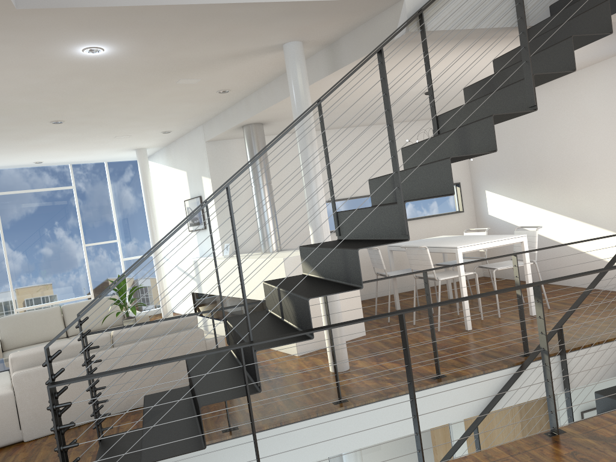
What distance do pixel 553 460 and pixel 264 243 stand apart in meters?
3.80

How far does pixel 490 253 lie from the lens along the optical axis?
23.3 feet

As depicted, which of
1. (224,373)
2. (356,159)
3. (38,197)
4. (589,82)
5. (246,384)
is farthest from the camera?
(38,197)

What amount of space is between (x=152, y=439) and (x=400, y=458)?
262cm

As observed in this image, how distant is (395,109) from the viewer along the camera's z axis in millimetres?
5953

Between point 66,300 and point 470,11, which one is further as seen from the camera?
point 66,300

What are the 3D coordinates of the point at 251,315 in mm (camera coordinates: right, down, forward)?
(-311, 390, 2948)

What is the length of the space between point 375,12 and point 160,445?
9.41 ft

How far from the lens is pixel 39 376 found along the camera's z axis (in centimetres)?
343

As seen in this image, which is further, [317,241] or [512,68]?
[317,241]

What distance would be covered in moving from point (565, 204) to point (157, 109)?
433 cm

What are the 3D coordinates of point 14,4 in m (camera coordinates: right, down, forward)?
(-1.46, -1.20, 2.66)

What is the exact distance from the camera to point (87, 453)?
3.05 metres

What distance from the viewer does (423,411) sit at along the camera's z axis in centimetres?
335

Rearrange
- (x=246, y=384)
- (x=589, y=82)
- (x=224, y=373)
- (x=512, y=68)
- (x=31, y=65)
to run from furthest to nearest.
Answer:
(x=589, y=82) > (x=31, y=65) > (x=512, y=68) > (x=224, y=373) > (x=246, y=384)

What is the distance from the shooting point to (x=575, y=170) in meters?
5.49

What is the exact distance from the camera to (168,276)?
816cm

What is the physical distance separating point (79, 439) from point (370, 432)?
180 cm

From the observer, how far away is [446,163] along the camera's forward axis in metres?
2.38

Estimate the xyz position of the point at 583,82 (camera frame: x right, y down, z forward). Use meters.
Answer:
(2.70, -1.60, 5.23)

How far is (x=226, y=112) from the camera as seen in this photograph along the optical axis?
5652mm

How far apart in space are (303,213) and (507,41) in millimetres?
3310

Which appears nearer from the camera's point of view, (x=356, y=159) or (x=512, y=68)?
(x=512, y=68)
